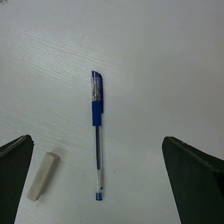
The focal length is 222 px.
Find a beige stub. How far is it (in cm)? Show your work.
Position in the image: (42, 176)
Edges: (32, 201), (54, 153)
Size in pixels = √((54 - 32)² + (201 - 153)²) = 53 px
Actual size ≈ 5.7 cm
Distance = focal length × actual size / size in pixels = 222 × 5.7 / 53 = 23.9 cm
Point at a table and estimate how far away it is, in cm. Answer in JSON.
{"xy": [188, 43], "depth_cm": 25.9}
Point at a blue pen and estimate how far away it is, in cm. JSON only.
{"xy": [97, 128], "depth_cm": 25.6}
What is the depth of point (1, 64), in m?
0.280
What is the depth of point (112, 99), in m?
0.261
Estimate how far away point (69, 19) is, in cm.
27.7
